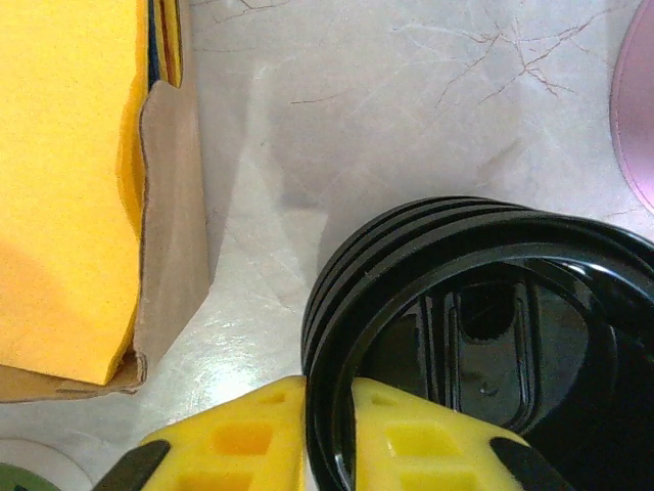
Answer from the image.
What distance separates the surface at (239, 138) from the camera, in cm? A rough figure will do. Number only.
13
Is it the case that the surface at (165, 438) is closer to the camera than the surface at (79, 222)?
yep
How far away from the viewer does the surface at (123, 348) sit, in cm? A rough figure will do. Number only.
9
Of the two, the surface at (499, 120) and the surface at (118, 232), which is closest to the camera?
surface at (118, 232)
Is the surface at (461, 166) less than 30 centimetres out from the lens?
yep
